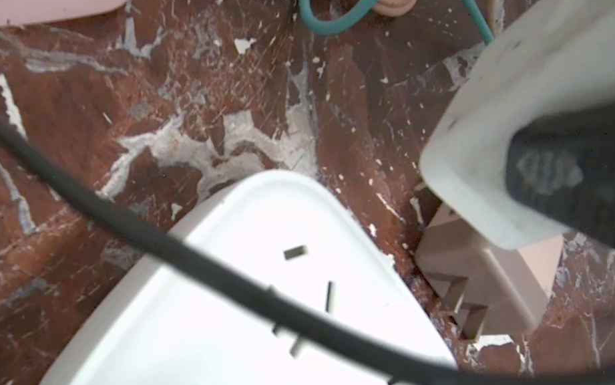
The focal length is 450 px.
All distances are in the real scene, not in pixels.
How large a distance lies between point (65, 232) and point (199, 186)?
0.042 meters

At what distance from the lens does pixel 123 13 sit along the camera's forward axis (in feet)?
0.421

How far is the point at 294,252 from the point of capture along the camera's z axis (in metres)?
0.109

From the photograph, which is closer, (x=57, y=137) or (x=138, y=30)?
(x=57, y=137)

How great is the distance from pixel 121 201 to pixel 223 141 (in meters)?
0.040

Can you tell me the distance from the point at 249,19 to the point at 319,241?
8.4cm

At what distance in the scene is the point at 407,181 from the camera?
7.71 inches

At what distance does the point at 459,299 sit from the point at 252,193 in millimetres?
104

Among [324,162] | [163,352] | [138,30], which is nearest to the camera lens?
[163,352]

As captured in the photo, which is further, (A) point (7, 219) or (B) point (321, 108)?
(B) point (321, 108)

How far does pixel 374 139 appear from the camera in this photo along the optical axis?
189 millimetres

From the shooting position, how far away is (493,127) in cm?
10.6

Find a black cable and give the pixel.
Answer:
(94, 206)

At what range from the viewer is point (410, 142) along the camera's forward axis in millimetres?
203

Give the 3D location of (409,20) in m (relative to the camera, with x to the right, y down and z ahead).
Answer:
(0.039, -0.067, 0.224)

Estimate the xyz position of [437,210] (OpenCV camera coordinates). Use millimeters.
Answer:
(47, 8, 197)

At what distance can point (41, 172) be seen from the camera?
98 millimetres

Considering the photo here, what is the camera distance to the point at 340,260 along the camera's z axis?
117 mm
